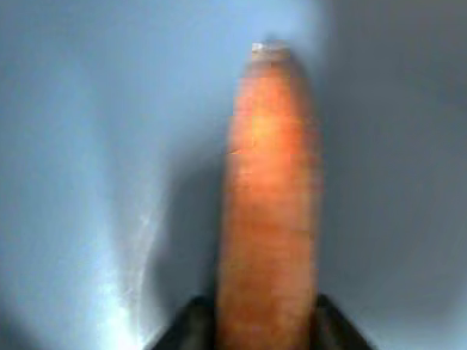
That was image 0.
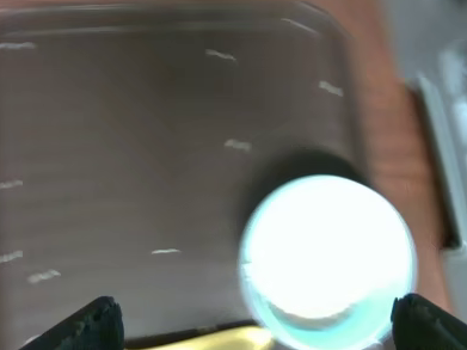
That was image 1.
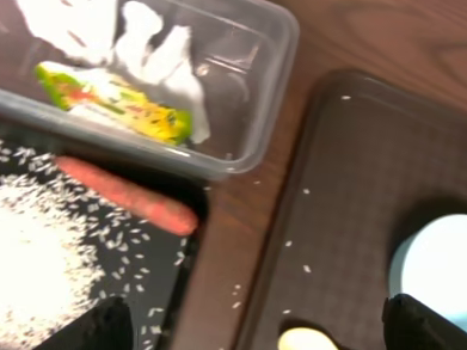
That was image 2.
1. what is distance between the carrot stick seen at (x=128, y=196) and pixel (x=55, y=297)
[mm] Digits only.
99
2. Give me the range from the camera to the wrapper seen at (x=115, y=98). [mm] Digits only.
302
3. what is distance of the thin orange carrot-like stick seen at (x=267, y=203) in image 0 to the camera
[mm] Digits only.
82
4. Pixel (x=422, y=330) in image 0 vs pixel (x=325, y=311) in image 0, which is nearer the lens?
pixel (x=325, y=311) in image 0
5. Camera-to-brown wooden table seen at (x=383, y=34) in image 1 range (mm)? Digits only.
350
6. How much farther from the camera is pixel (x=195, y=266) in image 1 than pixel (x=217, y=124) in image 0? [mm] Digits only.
199
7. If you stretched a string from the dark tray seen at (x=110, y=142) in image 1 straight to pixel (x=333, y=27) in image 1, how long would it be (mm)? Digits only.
216
